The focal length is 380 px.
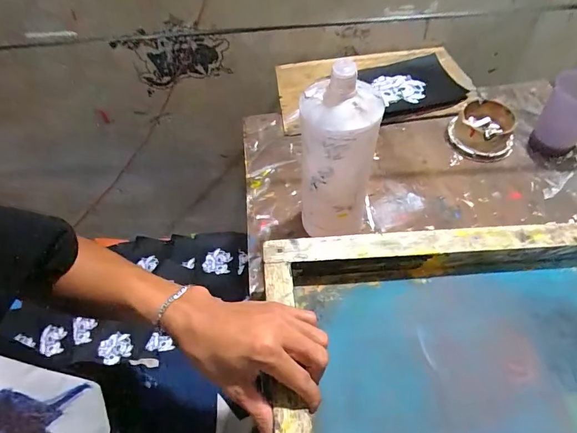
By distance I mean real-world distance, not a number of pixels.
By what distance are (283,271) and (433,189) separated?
0.961ft

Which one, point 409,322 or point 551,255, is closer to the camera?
point 409,322

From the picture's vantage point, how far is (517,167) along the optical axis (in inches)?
22.77

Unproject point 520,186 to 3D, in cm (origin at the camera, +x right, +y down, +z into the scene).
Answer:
(34.0, -4.4, 55.5)

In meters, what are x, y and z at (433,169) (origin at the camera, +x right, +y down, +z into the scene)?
(0.223, -0.073, 0.581)

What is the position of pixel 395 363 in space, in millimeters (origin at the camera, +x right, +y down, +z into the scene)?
(109, 150, 385)

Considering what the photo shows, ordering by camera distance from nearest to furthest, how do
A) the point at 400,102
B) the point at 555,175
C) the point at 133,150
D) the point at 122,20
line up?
the point at 555,175, the point at 400,102, the point at 122,20, the point at 133,150

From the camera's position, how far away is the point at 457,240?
434 mm

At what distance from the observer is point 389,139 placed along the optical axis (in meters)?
0.631

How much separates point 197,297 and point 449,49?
760mm

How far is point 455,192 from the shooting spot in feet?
1.814

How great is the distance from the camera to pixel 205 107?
0.907m

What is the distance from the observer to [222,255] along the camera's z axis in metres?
1.213

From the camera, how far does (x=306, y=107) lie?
14.38 inches

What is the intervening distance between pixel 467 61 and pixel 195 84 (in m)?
0.602

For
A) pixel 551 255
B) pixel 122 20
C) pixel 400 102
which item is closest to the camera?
pixel 551 255

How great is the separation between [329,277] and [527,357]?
217 mm

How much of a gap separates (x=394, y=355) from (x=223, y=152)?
788 millimetres

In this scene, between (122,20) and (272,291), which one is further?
(122,20)

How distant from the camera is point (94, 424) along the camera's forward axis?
380 mm

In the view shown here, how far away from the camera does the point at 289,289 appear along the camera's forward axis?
379 mm

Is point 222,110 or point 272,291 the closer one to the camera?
point 272,291

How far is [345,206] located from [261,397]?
228 mm
